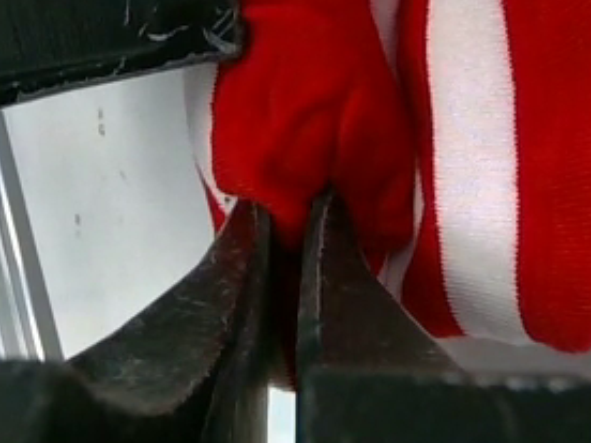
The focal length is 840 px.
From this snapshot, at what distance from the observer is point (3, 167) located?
1.142ft

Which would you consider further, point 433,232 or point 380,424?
point 433,232

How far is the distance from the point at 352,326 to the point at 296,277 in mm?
17

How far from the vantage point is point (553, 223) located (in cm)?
10.5

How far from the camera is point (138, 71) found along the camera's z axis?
0.427 feet

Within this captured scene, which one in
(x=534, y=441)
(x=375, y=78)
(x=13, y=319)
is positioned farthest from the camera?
(x=13, y=319)

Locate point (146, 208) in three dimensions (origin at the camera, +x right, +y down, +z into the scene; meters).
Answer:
(-0.042, -0.004, 0.244)

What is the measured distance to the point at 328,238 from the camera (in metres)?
0.117

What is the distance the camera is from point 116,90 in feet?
0.829

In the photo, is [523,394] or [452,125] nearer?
[523,394]

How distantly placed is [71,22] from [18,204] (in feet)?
0.755

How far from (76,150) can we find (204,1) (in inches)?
6.71

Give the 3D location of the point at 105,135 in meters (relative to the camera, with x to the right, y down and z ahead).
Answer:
(-0.059, -0.027, 0.263)

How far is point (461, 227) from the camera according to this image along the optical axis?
118 millimetres

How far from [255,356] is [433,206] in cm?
5.2

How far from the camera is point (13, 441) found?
34 millimetres

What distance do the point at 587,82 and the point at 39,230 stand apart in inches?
10.30

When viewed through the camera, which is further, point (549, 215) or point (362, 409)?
point (549, 215)

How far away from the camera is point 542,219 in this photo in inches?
4.20

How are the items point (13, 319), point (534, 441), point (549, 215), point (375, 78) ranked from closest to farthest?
point (534, 441) → point (549, 215) → point (375, 78) → point (13, 319)

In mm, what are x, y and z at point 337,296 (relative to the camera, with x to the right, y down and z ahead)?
(5, 8, 96)

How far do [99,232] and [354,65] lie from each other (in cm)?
16.7

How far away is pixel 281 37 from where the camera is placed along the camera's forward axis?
0.420 feet
